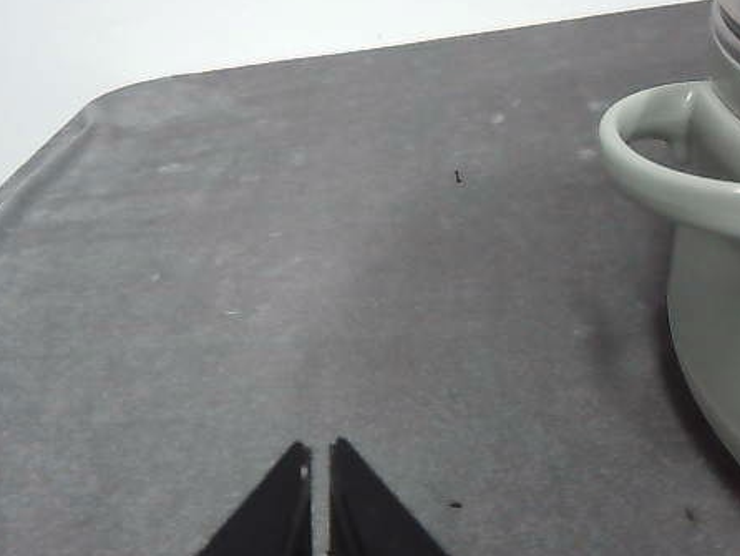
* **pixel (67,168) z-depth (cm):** 62.0
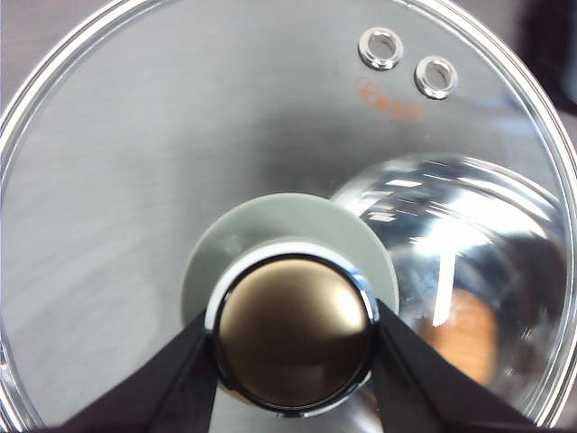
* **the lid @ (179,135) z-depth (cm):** 50.9
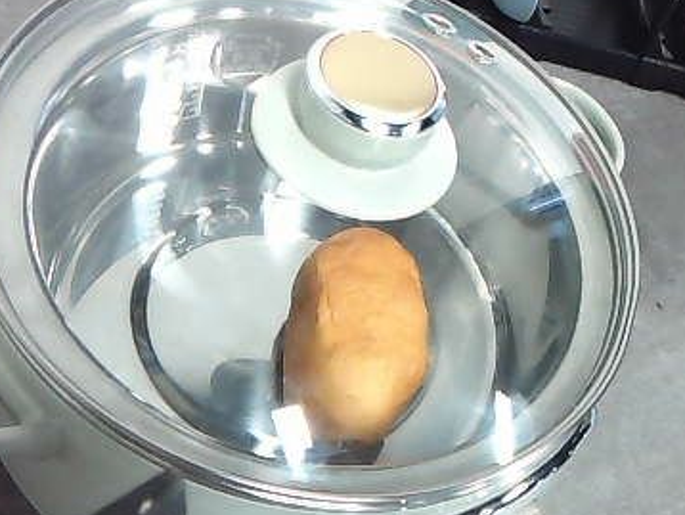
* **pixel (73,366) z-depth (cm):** 26.7
